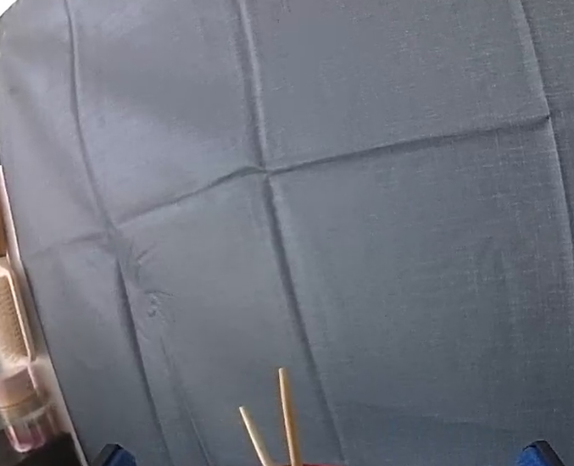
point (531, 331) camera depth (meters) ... 0.313
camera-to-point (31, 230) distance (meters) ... 0.571
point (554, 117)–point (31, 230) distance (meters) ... 0.549
